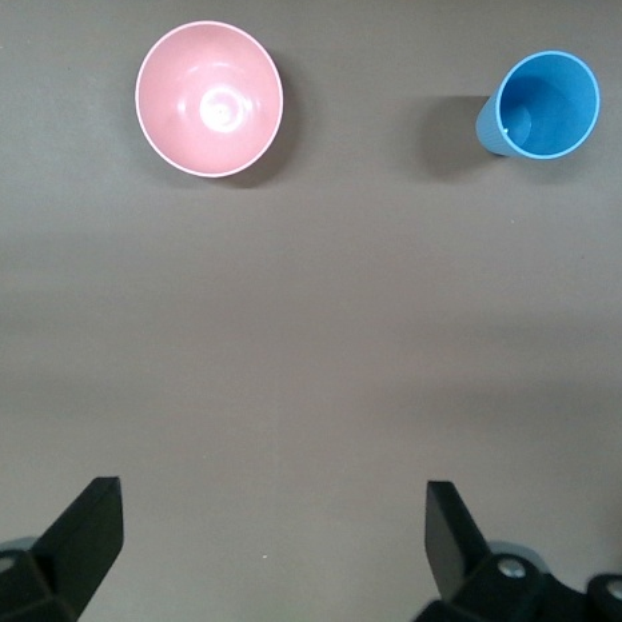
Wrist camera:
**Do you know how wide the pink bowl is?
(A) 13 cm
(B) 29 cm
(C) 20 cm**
A

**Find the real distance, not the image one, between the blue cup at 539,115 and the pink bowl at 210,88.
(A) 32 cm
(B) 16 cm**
A

